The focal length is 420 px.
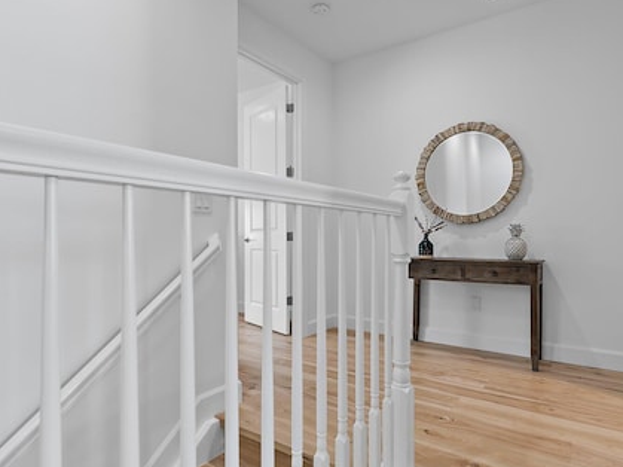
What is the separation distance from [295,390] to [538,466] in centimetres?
124

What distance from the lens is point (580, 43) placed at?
2.84 meters

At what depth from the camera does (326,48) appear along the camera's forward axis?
3.70 m

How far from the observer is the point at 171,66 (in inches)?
73.0

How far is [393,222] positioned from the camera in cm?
150

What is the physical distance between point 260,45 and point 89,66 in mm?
1872

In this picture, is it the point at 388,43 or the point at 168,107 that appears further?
the point at 388,43

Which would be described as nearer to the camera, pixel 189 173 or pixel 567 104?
pixel 189 173

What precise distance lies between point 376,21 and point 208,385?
2.84m

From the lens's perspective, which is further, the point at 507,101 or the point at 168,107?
the point at 507,101

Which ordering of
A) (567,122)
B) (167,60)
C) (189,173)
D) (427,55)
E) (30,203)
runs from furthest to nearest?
(427,55) > (567,122) > (167,60) > (30,203) > (189,173)

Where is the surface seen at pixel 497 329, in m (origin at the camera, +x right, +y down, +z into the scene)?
(1.39, 0.72, 3.11)

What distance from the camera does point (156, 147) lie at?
1789mm

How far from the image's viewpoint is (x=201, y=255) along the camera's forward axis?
1.93 metres

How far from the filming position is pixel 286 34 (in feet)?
11.2

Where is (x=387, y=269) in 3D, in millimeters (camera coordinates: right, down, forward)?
(263, 126, 1448)

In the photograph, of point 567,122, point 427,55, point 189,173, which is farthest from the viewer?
point 427,55

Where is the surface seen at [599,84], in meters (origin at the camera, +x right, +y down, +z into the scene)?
(1.92, -0.99, 2.78)

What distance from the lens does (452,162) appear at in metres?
3.31

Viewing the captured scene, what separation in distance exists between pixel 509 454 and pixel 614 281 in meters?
1.64

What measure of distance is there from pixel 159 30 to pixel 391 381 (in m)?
1.70

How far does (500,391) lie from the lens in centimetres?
236

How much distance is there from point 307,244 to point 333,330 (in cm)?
81
